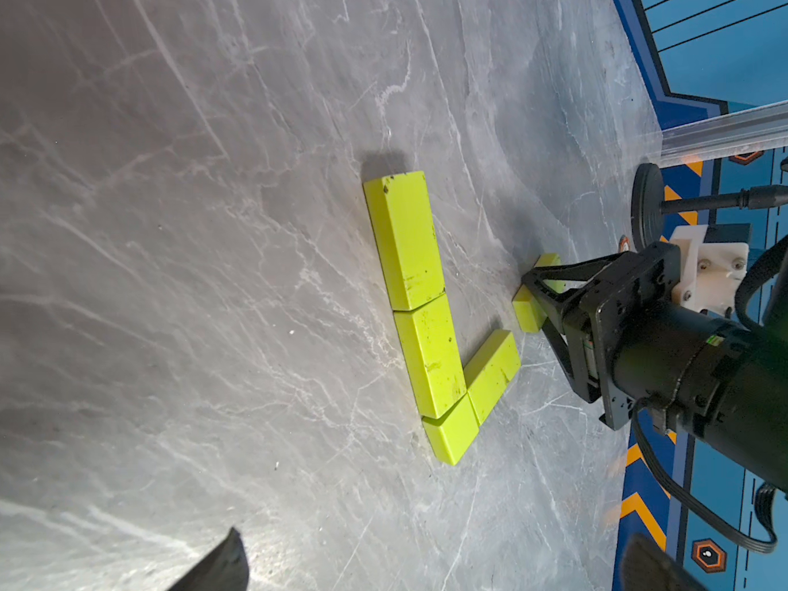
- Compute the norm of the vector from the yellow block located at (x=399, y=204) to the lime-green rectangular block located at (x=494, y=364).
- around 4.8 inches
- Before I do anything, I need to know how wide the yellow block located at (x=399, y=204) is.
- around 1.2 inches
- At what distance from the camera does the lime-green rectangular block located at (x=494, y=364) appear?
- around 10.2 inches
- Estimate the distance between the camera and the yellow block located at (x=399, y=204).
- around 7.2 inches
